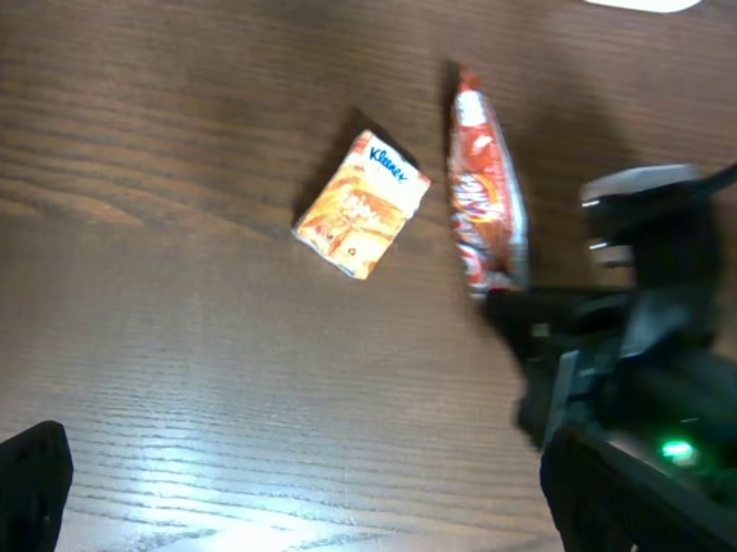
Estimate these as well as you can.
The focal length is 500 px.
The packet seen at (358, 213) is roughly 5.0 cm across.
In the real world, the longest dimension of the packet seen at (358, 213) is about 7.4 cm.
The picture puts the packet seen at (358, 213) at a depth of 28.9 cm.
